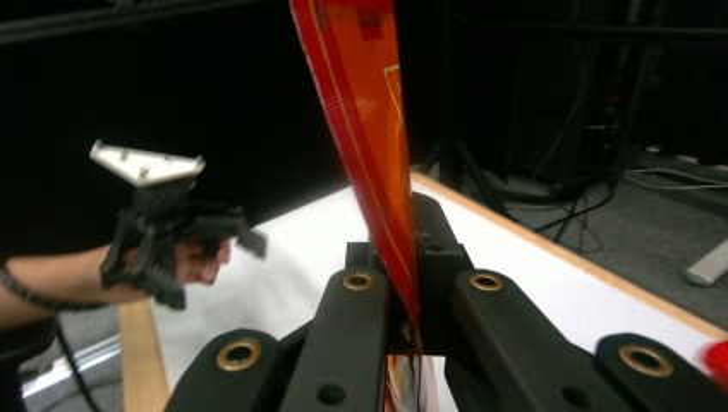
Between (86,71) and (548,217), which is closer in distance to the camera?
(86,71)

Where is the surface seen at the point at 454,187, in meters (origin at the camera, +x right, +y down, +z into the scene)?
(0.440, -0.084, 1.809)

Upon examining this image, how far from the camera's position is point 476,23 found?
134.0 centimetres

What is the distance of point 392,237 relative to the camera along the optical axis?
72 mm

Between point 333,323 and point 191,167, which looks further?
point 191,167

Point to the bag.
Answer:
(361, 103)

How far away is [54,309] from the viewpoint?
398 millimetres

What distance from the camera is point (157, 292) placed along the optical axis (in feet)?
0.95

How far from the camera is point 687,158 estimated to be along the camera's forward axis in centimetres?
182.2

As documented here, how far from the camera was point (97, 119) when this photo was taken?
3.347 feet

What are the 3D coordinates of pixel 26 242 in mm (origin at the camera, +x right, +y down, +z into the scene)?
(-948, 106, 1044)

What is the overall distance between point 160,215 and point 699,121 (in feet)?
7.41

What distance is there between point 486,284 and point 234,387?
47 millimetres

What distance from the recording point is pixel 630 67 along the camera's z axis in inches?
67.88

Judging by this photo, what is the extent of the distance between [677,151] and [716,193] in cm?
32.4

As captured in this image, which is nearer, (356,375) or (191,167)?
(356,375)

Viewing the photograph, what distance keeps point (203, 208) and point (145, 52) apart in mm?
864

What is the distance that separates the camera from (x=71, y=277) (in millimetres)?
383
